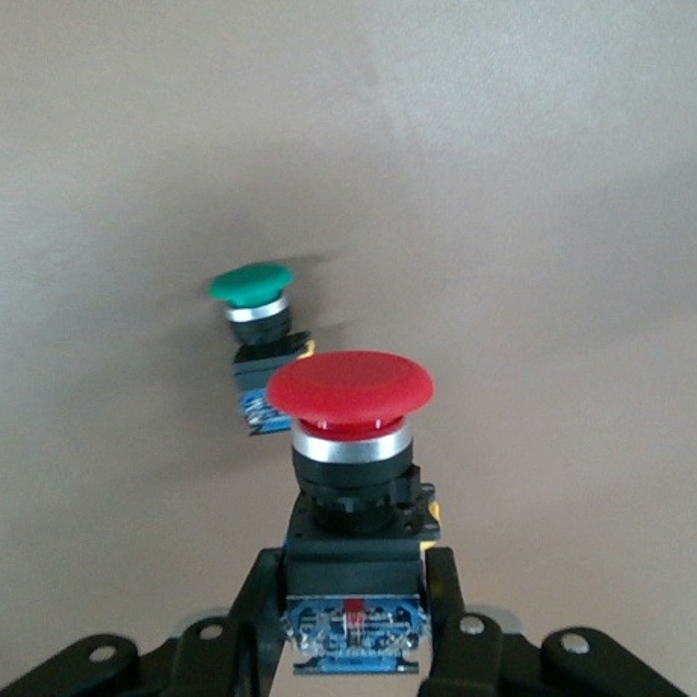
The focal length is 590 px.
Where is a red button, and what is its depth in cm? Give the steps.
Pixel: (348, 393)
Edges: (268, 395), (431, 395)
Apparent span = 431 - 268 = 163 px
True span: about 4.0 cm
Distance = focal length * true span / apparent span = 590 * 4.0 / 163 = 14.5 cm
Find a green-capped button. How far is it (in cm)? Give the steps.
Pixel: (250, 286)
Edges: (210, 294), (292, 277)
Apparent span = sqrt((292 - 210)^2 + (294 - 277)^2) = 84 px
True span: about 3.7 cm
Distance = focal length * true span / apparent span = 590 * 3.7 / 84 = 26.0 cm
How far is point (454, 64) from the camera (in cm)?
26.3
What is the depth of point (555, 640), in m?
0.110
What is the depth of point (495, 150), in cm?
27.7
